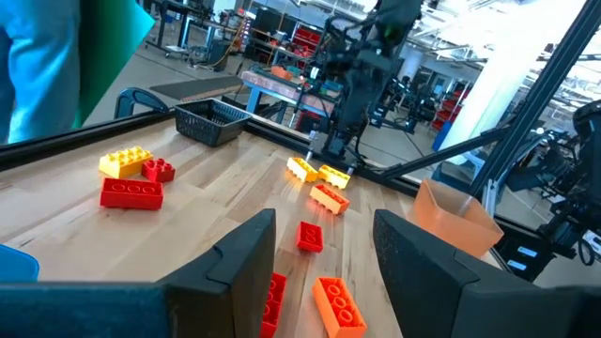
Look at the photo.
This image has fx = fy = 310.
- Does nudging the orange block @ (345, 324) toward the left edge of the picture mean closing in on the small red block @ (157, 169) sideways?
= yes
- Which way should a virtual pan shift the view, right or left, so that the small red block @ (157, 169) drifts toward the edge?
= right
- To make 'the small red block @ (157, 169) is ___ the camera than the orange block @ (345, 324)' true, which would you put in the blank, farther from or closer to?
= farther from
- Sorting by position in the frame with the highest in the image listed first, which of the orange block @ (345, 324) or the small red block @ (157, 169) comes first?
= the small red block
